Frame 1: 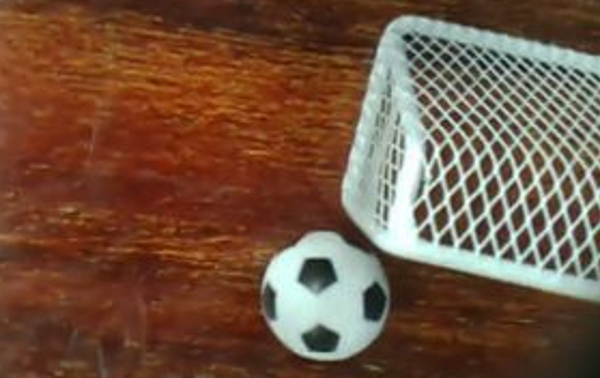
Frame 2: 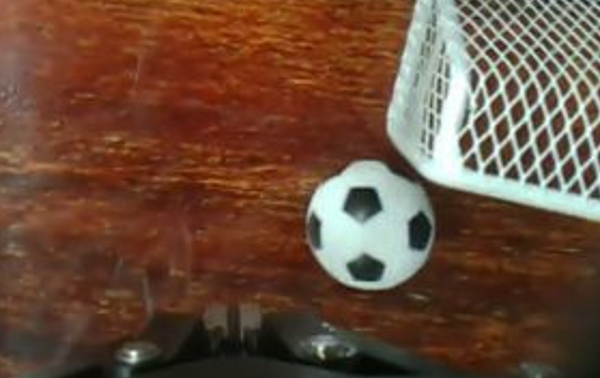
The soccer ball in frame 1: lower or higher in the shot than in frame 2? Lower.
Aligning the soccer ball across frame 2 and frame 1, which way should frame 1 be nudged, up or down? Up.
